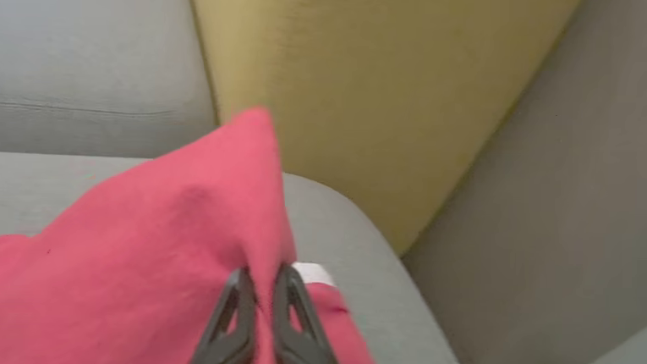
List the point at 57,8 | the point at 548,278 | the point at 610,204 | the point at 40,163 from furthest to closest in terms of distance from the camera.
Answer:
the point at 57,8 → the point at 548,278 → the point at 610,204 → the point at 40,163

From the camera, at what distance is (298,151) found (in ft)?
1.472

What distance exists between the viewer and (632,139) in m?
0.420

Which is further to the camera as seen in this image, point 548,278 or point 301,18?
point 548,278

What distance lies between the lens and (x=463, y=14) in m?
0.413

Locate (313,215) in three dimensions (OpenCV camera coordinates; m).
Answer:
(-0.009, 0.028, 0.357)

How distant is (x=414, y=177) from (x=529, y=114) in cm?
13.6

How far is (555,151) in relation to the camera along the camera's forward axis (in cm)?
48.2

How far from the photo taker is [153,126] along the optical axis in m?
0.448

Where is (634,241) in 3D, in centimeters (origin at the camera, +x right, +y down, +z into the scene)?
(27.9, 5.5, 40.9)

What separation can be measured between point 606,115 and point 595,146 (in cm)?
2.9

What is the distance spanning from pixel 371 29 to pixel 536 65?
0.194 meters

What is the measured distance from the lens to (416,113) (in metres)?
0.466

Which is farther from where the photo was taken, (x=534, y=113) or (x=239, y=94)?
(x=534, y=113)

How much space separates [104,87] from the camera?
0.439 m

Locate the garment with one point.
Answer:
[13, 332]

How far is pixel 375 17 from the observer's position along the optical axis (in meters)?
0.389

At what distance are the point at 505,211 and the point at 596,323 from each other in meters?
0.195
